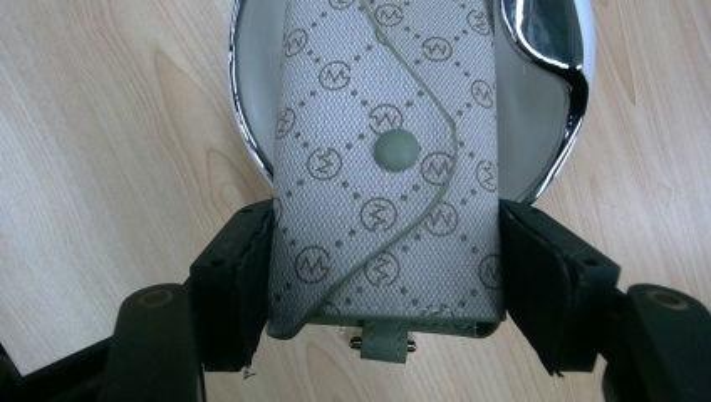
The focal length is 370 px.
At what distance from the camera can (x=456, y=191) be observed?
83 millimetres

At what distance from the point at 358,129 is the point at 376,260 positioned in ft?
0.10

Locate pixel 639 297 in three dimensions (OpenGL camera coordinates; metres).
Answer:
(0.050, -0.017, -0.064)

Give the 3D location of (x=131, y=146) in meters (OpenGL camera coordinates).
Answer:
(-0.115, 0.029, -0.187)

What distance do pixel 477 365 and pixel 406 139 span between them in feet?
0.70

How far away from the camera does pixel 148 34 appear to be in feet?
0.61

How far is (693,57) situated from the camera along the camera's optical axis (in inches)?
10.58

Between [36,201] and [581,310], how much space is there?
9.05 inches

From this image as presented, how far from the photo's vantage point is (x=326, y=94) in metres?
0.09

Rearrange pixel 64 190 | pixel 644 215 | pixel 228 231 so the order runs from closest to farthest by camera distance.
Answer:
pixel 228 231
pixel 64 190
pixel 644 215

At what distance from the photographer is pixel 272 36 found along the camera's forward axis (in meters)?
0.14

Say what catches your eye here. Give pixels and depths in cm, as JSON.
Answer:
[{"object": "shiny chrome bowl", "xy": [579, 92], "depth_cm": 11.2}, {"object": "grey monogram-patterned key pouch", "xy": [381, 166], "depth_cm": 8.3}, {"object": "round grey snap button", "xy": [396, 149], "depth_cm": 8.3}]

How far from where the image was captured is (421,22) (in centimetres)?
9.2

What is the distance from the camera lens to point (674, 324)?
5.8 centimetres

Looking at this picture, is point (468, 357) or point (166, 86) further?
point (468, 357)

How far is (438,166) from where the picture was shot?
8.4 centimetres

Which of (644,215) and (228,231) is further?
(644,215)
